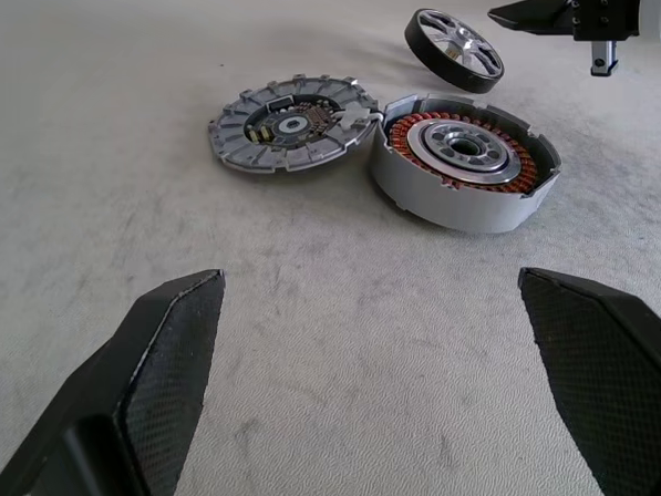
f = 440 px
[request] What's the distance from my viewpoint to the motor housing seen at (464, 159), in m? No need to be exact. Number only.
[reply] 0.21
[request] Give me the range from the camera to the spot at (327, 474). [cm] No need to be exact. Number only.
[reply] 12
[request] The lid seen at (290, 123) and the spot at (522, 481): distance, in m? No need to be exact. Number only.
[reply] 0.19
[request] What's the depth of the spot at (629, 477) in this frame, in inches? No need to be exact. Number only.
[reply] 3
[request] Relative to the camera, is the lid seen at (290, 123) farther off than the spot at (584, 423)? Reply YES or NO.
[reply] YES
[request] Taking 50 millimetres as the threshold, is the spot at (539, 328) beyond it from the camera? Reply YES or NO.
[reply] YES
